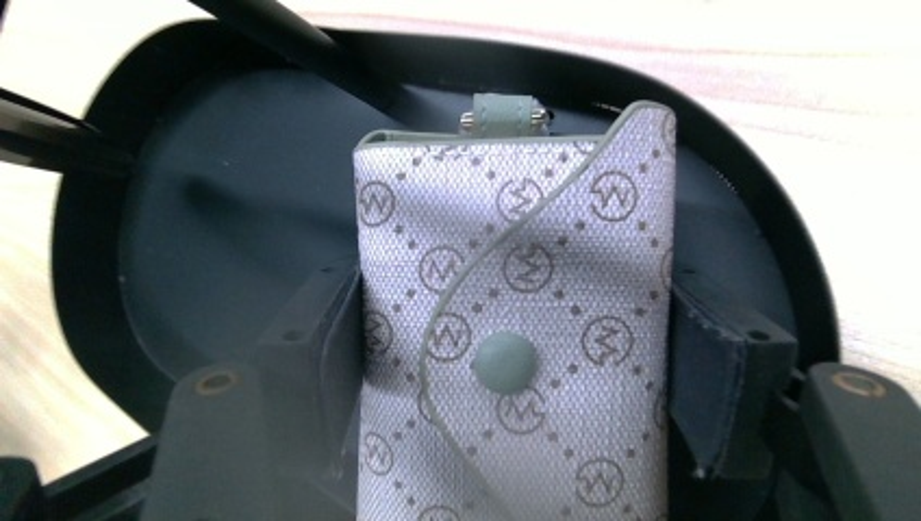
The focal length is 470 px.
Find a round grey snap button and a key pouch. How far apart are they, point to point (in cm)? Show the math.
Round grey snap button: at (507, 352), depth ≈ 7.9 cm
Key pouch: at (515, 224), depth ≈ 7.9 cm
Gap across the image ≈ 2.1 cm
Depth gap = 7.9 − 7.9 = 0.0 cm
Total distance = √(gap across the image² + depth gap²) = √(2.1² + 0.0²) = 2.1 cm
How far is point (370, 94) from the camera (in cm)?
16.0
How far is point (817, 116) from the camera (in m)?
0.114
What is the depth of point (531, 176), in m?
0.078
